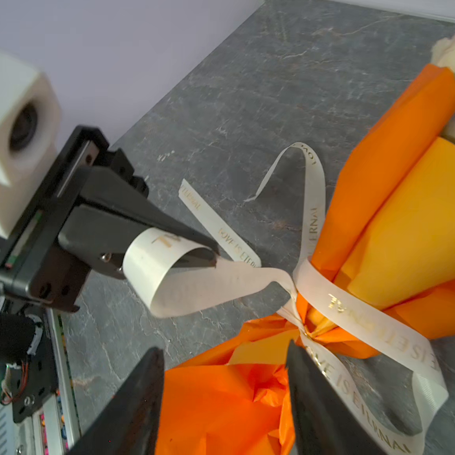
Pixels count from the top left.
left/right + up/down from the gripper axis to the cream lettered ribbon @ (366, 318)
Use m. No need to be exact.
Right by 0.11 metres, down by 0.07 metres.
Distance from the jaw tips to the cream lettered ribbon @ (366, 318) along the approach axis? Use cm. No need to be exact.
8 centimetres.
